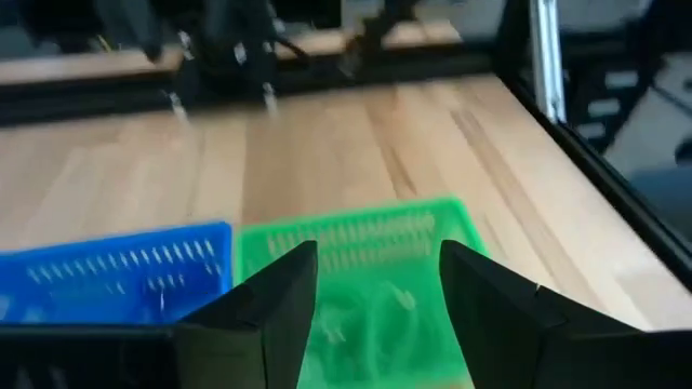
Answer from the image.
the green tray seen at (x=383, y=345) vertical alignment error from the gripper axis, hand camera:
Down by 4.5 inches.
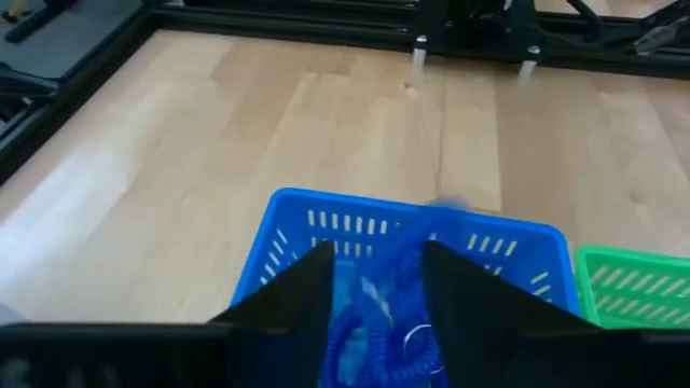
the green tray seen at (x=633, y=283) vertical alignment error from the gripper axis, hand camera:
Down by 1.9 inches.
